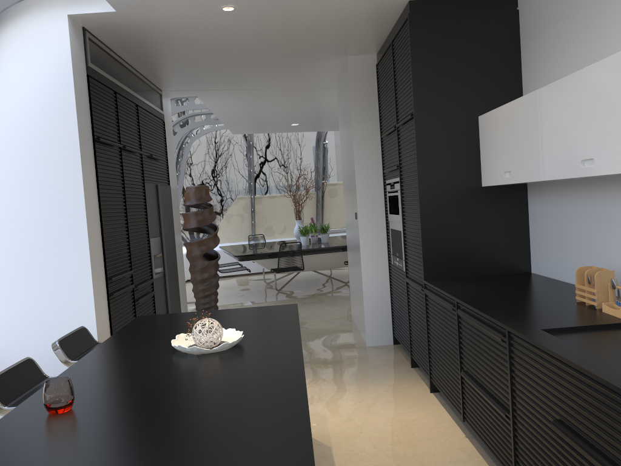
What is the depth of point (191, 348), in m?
2.463
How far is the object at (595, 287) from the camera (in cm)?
280.3
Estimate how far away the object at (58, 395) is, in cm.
179.2
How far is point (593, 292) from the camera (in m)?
2.746
